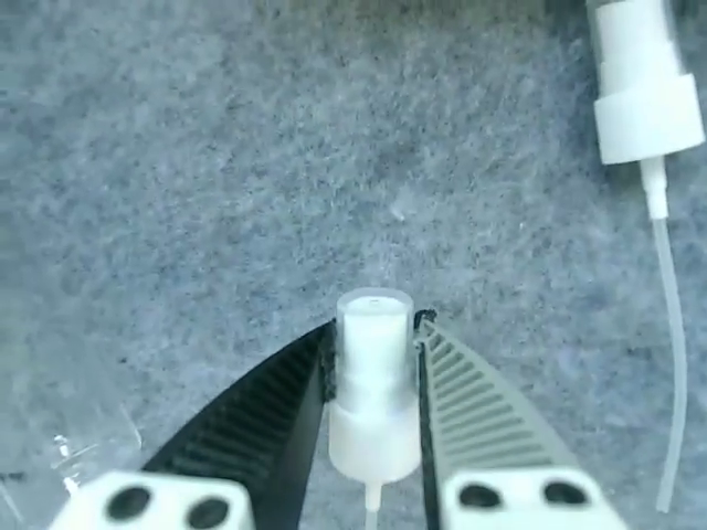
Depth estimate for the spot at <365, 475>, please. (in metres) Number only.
0.128

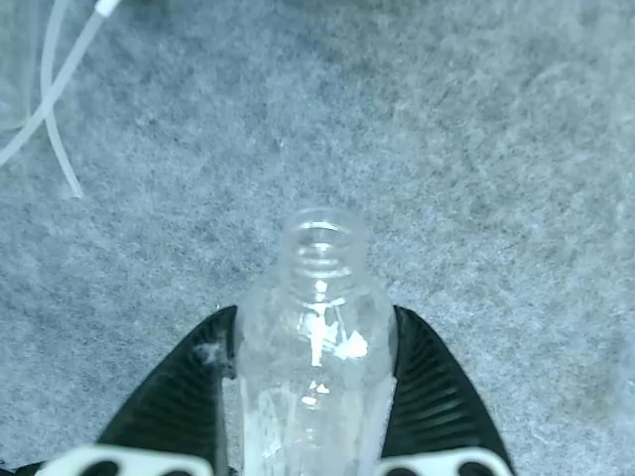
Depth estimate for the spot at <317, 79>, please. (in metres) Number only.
0.151

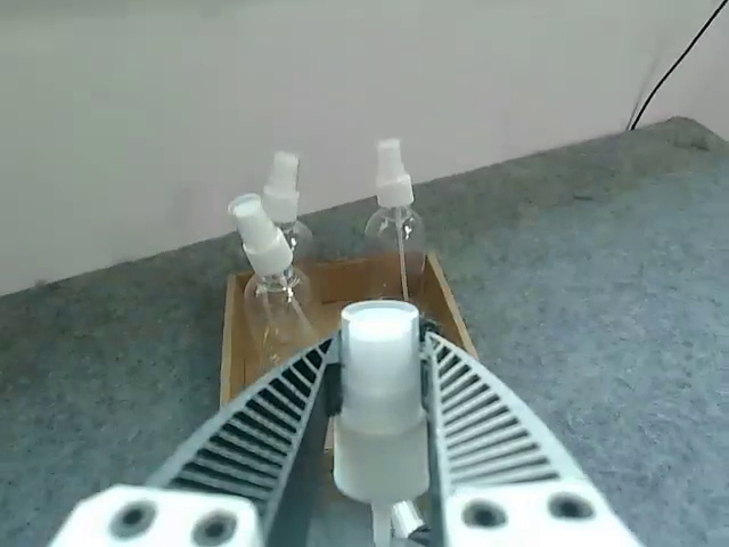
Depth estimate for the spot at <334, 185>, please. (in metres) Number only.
0.496

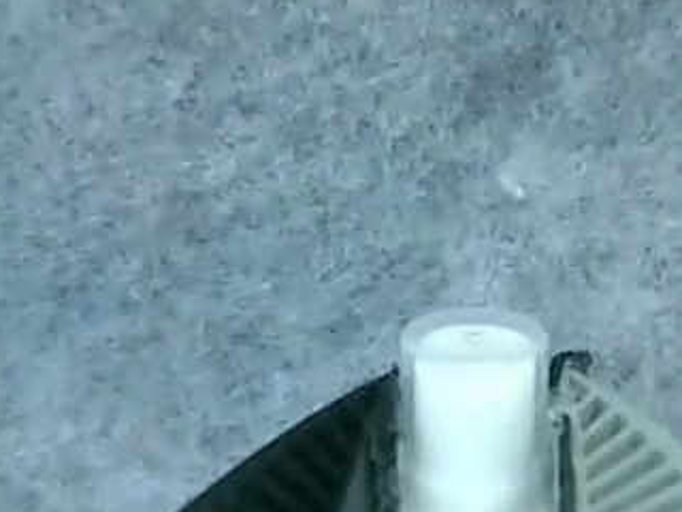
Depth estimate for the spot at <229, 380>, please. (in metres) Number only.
0.160

